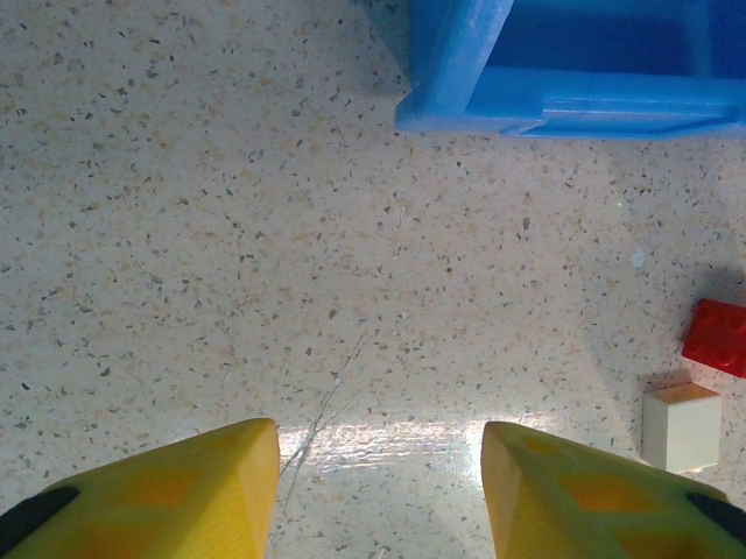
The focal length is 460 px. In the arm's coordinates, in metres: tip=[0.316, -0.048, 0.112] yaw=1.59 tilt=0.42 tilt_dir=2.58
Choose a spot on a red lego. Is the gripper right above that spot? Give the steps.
Red lego: at (716, 340)
Where the gripper would land: (323, 330)
Gap right in the picture ~ 0.187 m
Gap up in the picture ~ -0.011 m
Picture right, in the arm's axes = (cos(yaw), sin(yaw)) = (cos(1.59), sin(1.59)) = (-0.019, 1.000)
Picture up, in the arm's axes = (-sin(yaw), cos(yaw)) = (-1.000, -0.019)
Move = gap right * picture right + gap up * picture up = 0.187 * (-0.019, 1.000) + (-0.011) * (-1.000, -0.019) = (0.007, 0.187) m
Target = tip + move = (0.316, -0.048) + (0.007, 0.187) = (0.323, 0.139) m
Distance to move = sqrt(0.007**2 + 0.187**2) = 0.187 m
Lined up (within 0.02 m)? 0.187 >= 0.02, so no
